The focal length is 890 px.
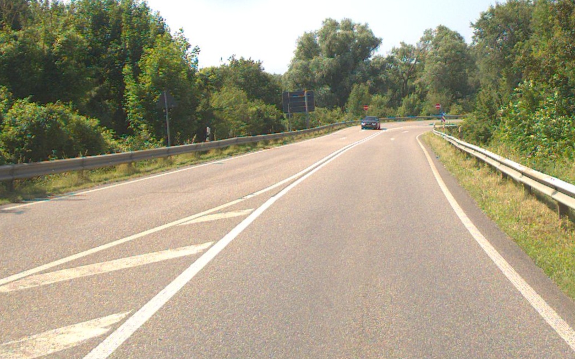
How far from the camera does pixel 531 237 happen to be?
451 inches

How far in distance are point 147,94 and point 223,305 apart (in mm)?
40309

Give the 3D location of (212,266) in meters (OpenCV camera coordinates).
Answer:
(-0.79, 0.87, 9.57)

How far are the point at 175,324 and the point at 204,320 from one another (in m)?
0.26

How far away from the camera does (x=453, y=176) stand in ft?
80.8

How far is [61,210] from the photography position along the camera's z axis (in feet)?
54.0

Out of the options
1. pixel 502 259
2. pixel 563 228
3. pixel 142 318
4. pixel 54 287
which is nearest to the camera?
pixel 142 318

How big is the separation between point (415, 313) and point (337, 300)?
805 mm

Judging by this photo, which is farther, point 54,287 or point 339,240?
point 339,240

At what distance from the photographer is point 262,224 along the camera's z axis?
44.6 feet

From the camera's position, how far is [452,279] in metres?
8.89

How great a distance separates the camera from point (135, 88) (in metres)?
47.3

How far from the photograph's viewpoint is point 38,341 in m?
6.47

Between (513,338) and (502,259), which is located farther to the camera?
(502,259)

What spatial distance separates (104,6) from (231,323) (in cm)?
4991

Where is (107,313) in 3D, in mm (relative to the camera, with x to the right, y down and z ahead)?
(-1431, 1018, 7399)

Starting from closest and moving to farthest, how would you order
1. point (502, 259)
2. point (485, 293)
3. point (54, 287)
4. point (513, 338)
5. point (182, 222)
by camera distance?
1. point (513, 338)
2. point (485, 293)
3. point (54, 287)
4. point (502, 259)
5. point (182, 222)

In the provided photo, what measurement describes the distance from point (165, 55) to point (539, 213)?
34.8m

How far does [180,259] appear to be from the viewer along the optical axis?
1016 cm

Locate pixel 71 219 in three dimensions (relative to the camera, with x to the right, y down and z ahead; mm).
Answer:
(-3478, 608, 14941)

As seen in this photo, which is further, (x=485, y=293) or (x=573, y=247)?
(x=573, y=247)

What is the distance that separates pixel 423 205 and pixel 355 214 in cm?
211

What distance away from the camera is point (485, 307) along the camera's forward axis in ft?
24.5
